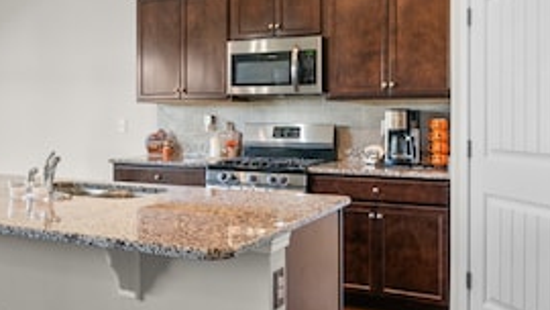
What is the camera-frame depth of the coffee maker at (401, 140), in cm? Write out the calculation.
Edges: (401, 108), (403, 165)
Actual span across the view ~ 39.0 cm
Apparent span = sqrt((403 - 401)**2 + (165 - 108)**2) = 57 px
Focal length ~ 620 px
Depth = focal length * actual span / apparent span = 620 * 39.0 / 57 = 424.2 cm
